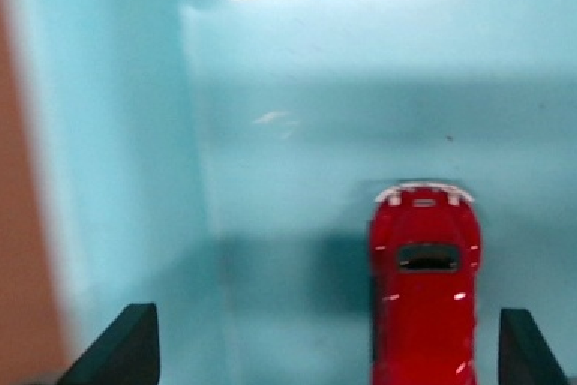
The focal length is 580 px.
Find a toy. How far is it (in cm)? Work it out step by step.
Position in the image: (424, 336)
Opposite edges: (373, 313), (475, 313)
Span in pixels = 475 - 373 = 102 px
Real span ≈ 3.7 cm
Depth = focal length × real span / span in pixels = 580 × 3.7 / 102 = 21.0 cm
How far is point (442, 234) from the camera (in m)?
0.21
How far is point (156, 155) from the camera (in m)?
0.20
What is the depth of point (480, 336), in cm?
25.9
